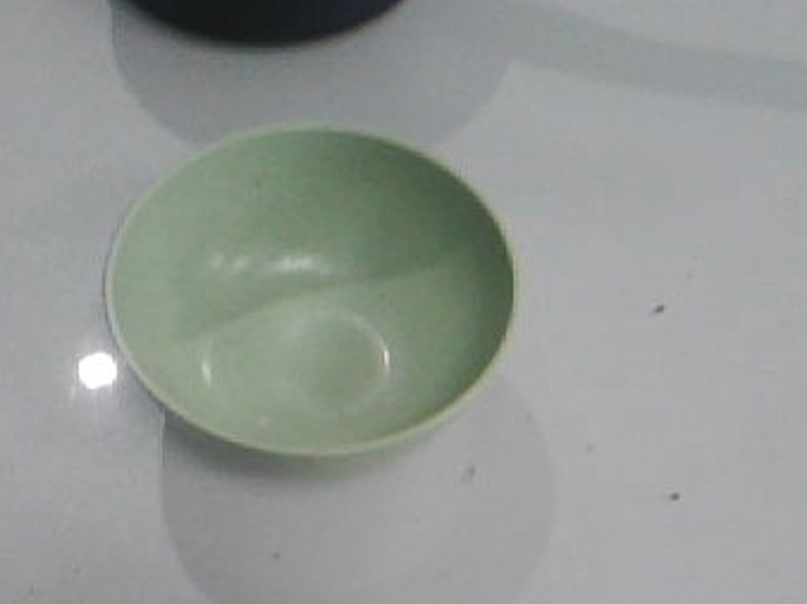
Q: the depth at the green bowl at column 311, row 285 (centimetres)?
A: Approx. 45.3 cm
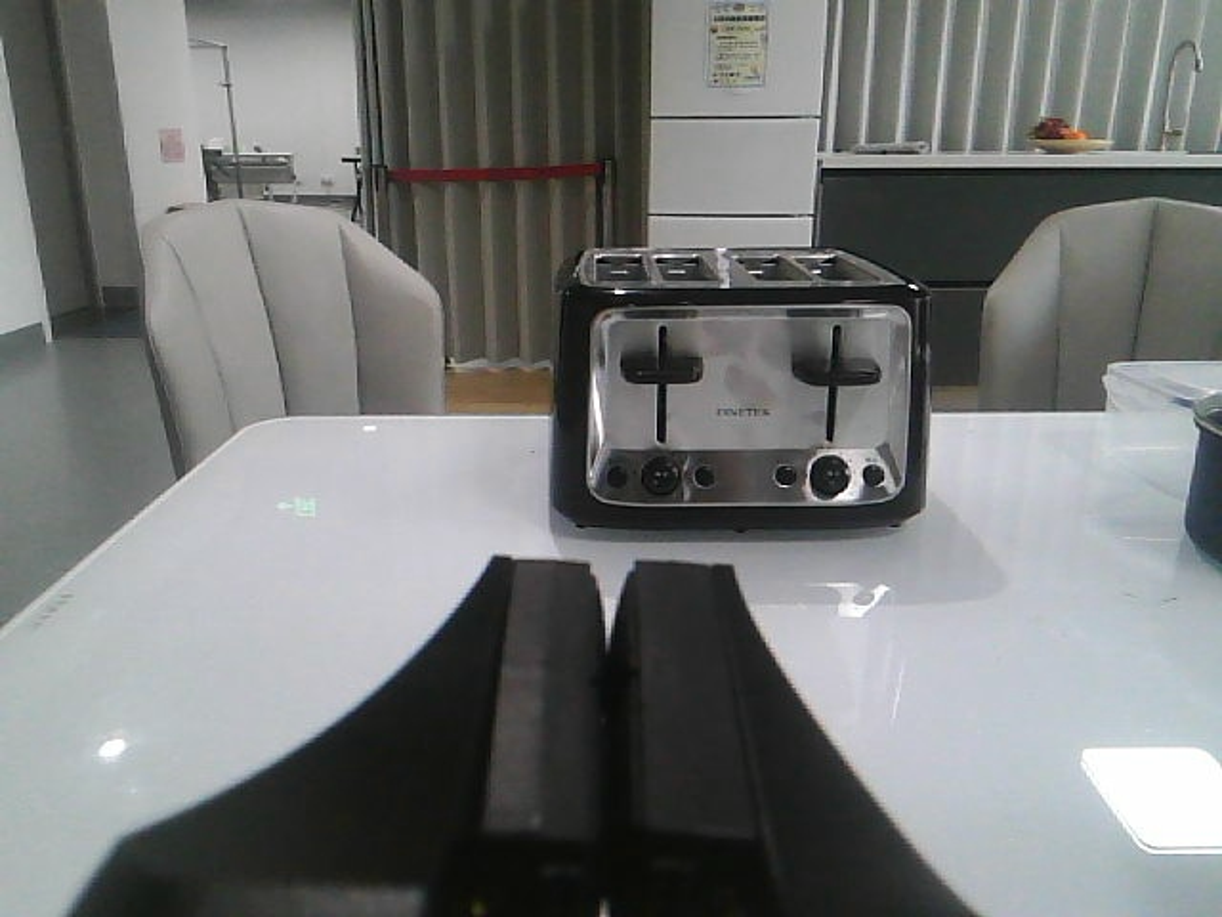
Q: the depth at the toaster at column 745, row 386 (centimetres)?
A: Approx. 62.9 cm
